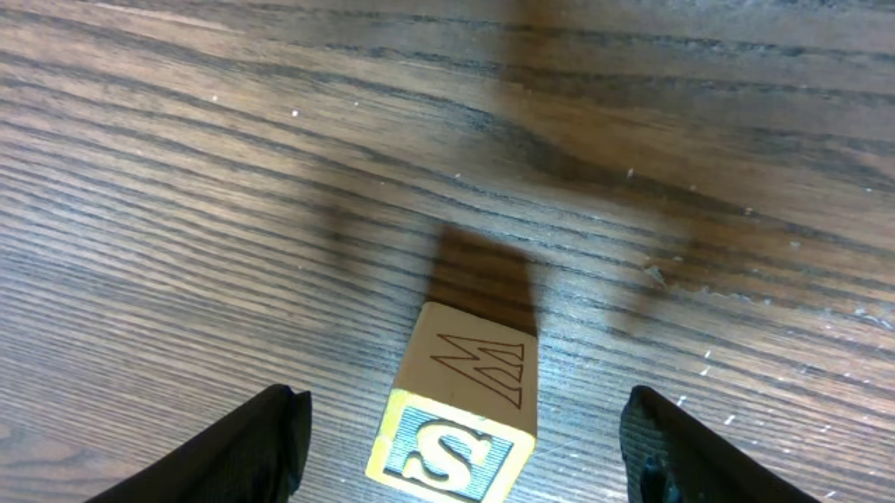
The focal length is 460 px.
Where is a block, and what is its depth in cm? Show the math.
Pixel: (457, 428)
Edges: (393, 388), (536, 436)
Size in the image = sqrt((536 - 393)^2 + (436 - 388)^2) = 151 px
Real size ≈ 2.9 cm
Depth = focal length * real size / size in the image = 460 * 2.9 / 151 = 8.8 cm
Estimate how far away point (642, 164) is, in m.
0.089
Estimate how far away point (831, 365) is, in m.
0.100
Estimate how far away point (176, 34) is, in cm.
9.5
